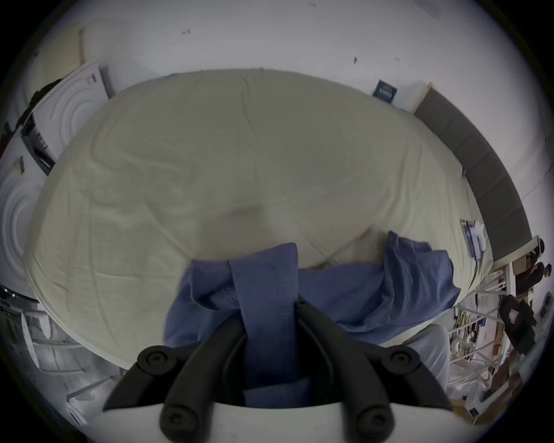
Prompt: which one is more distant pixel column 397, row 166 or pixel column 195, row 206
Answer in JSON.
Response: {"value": "pixel column 397, row 166"}

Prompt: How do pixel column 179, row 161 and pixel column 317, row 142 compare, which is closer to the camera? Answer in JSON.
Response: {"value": "pixel column 179, row 161"}

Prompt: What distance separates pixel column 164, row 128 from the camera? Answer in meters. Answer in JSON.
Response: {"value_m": 0.284}

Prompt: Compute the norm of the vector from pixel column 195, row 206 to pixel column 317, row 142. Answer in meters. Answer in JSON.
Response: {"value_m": 0.275}

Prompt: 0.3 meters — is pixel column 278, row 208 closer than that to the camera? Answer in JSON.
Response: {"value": true}

